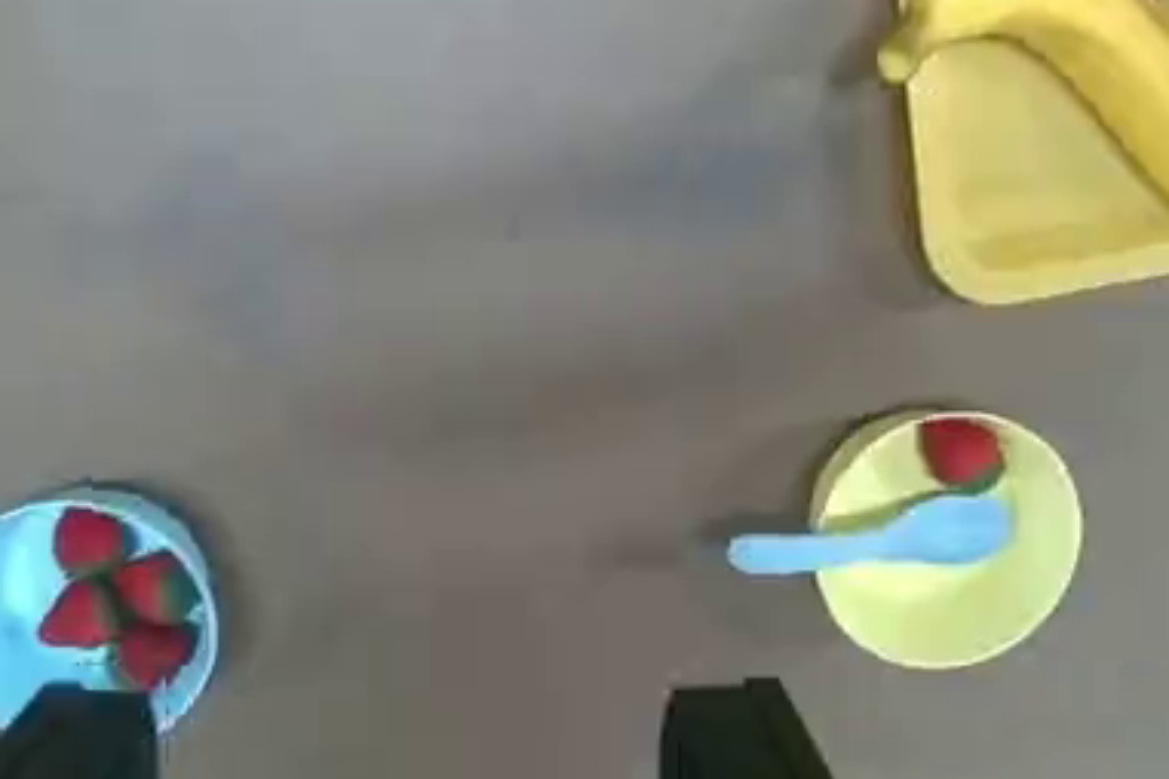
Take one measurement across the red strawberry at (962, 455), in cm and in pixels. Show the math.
Physical size ≈ 3.3 cm
Endpoints: (925, 455), (1001, 455)
Size in the image = 1001 − 925 = 76 px
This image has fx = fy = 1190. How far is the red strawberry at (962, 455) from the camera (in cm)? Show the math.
Depth = focal length × physical size ÷ size in the image = 1190 × 3.3 ÷ 76 = 51.7 cm
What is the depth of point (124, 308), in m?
0.529
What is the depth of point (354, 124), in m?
0.516
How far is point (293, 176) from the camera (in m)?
0.519
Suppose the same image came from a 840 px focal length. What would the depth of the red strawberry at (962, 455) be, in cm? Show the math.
Depth = focal length × physical size ÷ size in the image = 840 × 3.3 ÷ 76 = 36.5 cm
